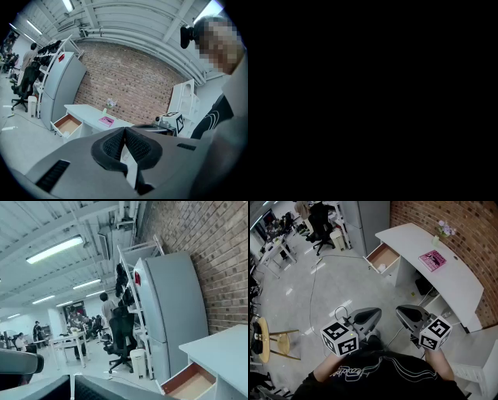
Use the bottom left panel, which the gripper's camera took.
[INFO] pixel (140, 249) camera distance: 1.97 m
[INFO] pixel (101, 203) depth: 1.92 m
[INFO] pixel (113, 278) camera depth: 4.39 m
